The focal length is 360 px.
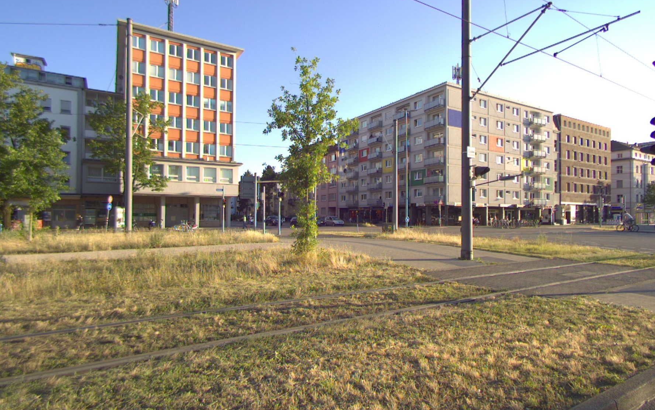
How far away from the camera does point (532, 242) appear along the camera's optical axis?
50.7 ft

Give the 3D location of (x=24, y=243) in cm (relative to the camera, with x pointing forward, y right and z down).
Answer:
(1382, -1168, 143)

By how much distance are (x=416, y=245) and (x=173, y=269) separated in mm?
9603

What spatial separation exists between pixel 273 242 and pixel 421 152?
4871 centimetres

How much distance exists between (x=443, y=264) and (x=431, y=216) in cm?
5311

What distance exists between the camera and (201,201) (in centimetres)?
5195

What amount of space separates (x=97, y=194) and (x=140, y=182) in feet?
47.2

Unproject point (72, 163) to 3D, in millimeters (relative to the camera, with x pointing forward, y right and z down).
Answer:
(43910, -31138, -4868)

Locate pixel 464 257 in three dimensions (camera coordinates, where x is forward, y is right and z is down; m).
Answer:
(11.72, 4.38, 1.62)

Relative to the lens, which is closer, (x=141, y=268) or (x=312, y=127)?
(x=141, y=268)

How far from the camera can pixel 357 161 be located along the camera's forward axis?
244ft

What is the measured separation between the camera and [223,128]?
47.2m

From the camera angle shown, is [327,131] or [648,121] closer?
[648,121]

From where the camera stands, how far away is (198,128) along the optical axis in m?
45.4

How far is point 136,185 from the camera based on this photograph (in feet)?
119

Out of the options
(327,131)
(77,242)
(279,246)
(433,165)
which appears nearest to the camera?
(327,131)

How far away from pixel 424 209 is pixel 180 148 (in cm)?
3726

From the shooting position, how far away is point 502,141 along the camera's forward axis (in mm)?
62834

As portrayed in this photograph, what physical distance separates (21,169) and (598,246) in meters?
23.7

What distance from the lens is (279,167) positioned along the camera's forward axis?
1056 centimetres

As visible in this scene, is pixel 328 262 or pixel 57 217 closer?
pixel 328 262

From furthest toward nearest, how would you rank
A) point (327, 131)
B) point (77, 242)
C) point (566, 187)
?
point (566, 187)
point (77, 242)
point (327, 131)

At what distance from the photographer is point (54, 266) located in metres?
8.96
